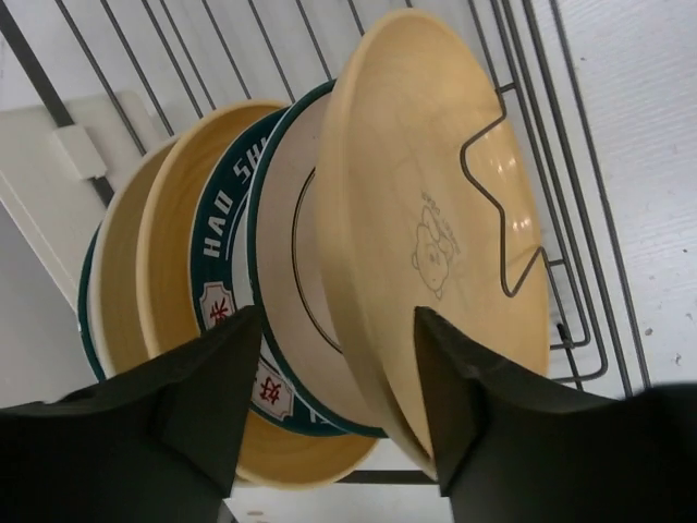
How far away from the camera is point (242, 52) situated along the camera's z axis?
292 mm

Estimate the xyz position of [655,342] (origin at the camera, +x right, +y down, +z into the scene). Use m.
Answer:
(0.203, 0.050, 0.282)

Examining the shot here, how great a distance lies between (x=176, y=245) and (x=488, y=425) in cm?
13.8

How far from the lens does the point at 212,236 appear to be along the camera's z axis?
0.172 metres

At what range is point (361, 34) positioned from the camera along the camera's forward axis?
0.257m

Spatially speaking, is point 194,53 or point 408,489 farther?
point 408,489

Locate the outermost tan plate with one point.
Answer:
(436, 218)

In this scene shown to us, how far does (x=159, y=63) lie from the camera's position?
0.315m

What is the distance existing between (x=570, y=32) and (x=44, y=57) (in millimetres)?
408

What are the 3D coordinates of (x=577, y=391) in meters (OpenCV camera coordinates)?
(0.039, 0.022, 0.074)

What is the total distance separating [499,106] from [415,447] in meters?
0.192

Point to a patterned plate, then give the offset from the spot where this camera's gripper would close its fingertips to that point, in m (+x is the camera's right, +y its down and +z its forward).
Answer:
(234, 272), offset (-0.042, -0.014, 0.025)

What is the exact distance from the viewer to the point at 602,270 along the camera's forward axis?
0.275 meters

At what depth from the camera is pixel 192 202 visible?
0.174 m

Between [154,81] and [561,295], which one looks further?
[154,81]

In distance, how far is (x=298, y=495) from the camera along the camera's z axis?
0.510 metres

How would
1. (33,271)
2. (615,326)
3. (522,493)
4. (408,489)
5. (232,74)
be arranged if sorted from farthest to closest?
(33,271) > (408,489) > (232,74) > (615,326) > (522,493)

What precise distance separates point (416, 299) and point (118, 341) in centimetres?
11.8

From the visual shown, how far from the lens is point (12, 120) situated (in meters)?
0.221
